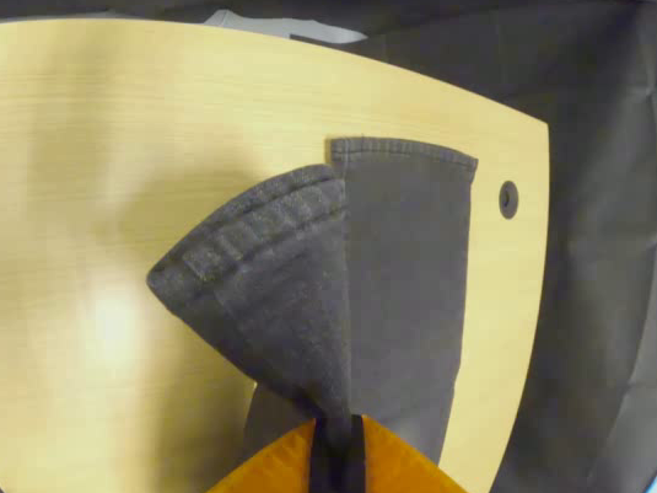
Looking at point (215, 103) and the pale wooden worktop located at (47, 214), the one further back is point (215, 103).
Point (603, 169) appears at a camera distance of 75 cm.
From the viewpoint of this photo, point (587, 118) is 77 cm away.
